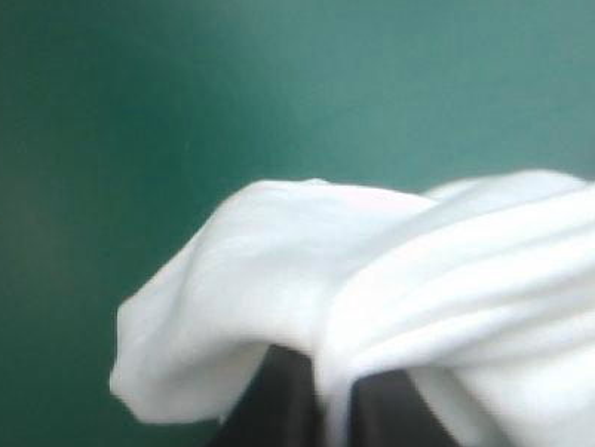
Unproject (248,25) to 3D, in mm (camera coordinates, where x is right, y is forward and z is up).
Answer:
(-24, 358, 97)

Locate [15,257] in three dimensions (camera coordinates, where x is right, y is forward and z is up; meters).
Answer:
(-0.133, 0.357, -0.016)

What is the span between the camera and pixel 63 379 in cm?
33.5

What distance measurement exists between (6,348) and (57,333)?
2.5cm

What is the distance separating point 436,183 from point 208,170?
106 millimetres

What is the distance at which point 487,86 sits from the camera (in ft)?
1.054

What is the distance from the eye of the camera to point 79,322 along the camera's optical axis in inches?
13.39

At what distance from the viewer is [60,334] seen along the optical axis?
1.118ft

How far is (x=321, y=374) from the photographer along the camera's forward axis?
10.0 cm

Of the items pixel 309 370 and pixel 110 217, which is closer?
pixel 309 370

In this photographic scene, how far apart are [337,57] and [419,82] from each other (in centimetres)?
4.1

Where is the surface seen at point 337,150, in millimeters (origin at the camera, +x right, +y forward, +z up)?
(18, 331, 33)

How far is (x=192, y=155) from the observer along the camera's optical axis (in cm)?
34.8

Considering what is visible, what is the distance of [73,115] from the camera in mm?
369

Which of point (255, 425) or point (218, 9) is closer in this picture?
point (255, 425)

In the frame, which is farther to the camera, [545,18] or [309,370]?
[545,18]

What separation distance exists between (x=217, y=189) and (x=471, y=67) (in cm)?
12.8

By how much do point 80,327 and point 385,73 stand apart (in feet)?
0.591

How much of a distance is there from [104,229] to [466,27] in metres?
0.193

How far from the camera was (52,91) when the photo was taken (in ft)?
1.233

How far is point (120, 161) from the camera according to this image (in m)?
0.356
